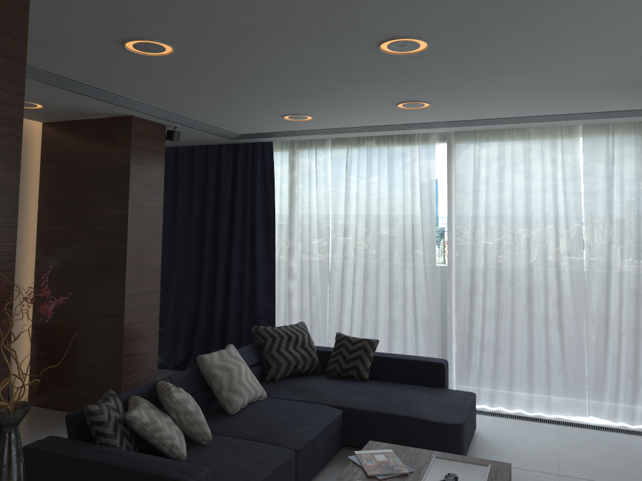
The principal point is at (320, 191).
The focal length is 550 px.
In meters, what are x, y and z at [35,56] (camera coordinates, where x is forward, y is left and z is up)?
(3.15, 1.63, 0.77)

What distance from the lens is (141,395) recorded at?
3.38 metres

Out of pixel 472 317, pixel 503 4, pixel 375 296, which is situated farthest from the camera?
pixel 375 296

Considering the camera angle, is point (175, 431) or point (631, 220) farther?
point (631, 220)

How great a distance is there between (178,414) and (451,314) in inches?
117

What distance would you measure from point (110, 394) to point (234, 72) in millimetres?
1995

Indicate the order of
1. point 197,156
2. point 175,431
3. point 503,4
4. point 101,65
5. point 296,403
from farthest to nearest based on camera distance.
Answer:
point 197,156 → point 296,403 → point 101,65 → point 175,431 → point 503,4

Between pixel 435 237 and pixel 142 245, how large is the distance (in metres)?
2.72

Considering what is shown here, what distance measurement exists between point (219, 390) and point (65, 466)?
4.29 feet

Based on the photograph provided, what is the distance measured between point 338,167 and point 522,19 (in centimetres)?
342

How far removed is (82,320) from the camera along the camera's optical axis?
477 cm

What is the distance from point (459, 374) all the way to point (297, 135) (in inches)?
109

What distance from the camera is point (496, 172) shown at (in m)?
5.19

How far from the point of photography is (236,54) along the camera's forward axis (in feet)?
10.0

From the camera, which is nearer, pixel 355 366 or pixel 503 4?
pixel 503 4

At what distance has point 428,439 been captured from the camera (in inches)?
150

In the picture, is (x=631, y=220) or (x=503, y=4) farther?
(x=631, y=220)

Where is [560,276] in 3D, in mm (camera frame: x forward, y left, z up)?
(4850, -2095, -749)

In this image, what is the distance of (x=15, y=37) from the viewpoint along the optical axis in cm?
166

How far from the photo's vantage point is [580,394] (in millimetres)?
4762

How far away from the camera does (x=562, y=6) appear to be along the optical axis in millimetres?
2359

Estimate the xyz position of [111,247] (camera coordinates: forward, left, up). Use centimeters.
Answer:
(471, 178, -48)

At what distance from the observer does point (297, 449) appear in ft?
10.8
